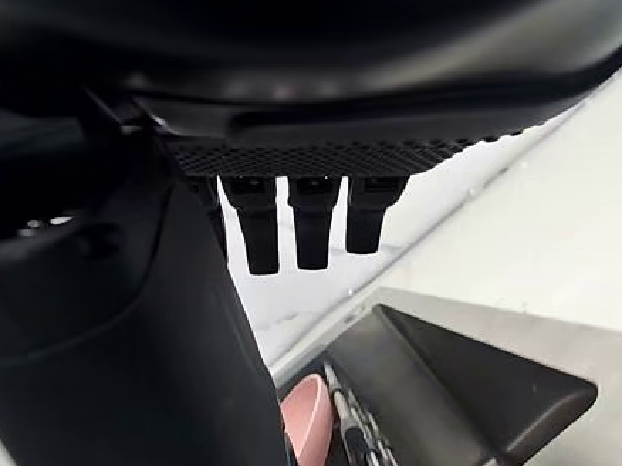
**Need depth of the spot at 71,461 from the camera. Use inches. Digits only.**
2.1

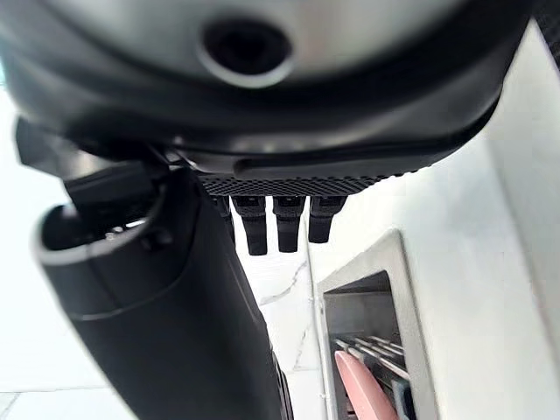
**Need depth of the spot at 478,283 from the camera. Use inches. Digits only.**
4.7

